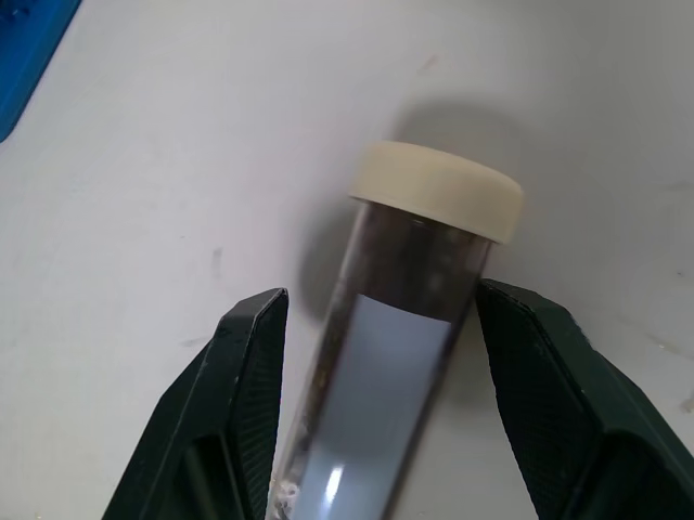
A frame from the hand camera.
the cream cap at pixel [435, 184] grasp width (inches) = 0.5
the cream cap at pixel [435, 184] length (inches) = 1.3
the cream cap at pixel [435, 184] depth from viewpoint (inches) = 3.1
